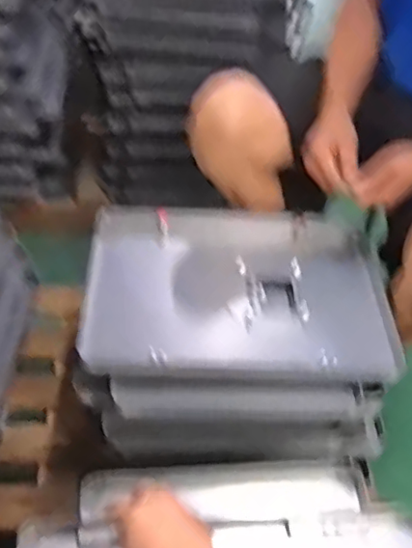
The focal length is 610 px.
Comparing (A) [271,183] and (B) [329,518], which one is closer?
(B) [329,518]

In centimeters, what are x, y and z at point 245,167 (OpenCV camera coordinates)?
(6.5, -16.2, 104.1)

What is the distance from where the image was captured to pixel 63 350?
1206 mm

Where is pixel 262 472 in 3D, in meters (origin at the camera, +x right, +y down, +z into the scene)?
(0.071, 0.246, 0.725)

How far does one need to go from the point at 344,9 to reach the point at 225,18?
37.4 cm

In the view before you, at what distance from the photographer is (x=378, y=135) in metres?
1.143

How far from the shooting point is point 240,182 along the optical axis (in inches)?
41.77

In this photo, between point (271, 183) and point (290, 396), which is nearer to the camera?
point (290, 396)

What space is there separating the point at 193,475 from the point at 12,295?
0.604 metres

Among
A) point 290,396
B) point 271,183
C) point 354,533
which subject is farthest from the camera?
point 271,183

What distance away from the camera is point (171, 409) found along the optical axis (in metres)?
0.830

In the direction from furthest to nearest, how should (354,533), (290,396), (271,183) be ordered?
(271,183) → (290,396) → (354,533)

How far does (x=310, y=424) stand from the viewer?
841mm

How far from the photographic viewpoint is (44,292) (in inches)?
48.04

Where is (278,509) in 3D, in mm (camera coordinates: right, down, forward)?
(84, 272, 667)

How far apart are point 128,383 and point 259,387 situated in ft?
0.598

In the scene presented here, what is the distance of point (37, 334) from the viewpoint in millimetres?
1198

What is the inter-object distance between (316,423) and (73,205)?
91.8 cm

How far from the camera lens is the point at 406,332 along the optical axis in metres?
1.007

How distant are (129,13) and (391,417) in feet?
3.849

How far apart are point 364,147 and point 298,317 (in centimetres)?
36.6

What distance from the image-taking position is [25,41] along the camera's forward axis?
56.18 inches
